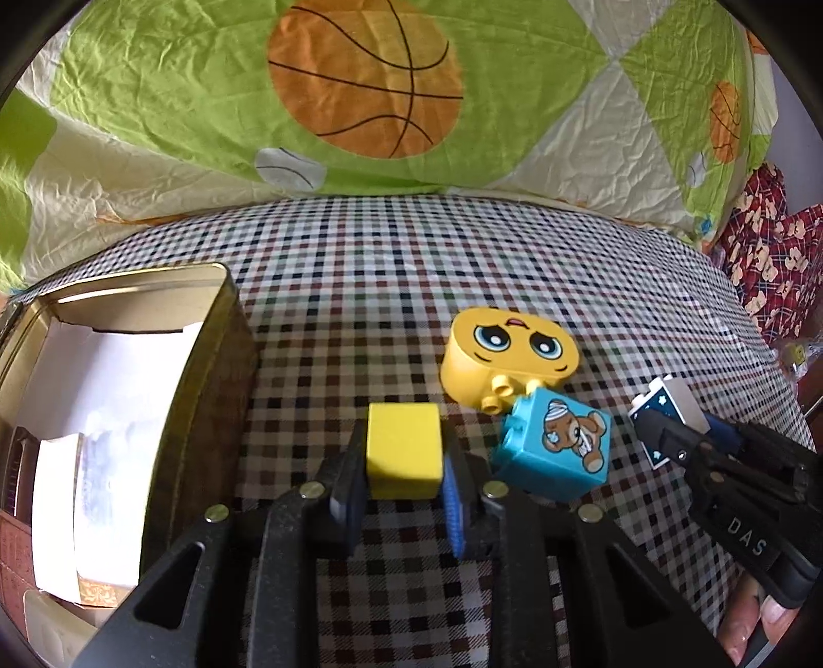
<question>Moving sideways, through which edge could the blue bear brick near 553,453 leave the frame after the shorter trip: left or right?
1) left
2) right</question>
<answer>2)</answer>
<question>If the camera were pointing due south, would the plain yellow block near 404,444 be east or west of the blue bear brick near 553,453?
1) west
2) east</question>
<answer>2)</answer>
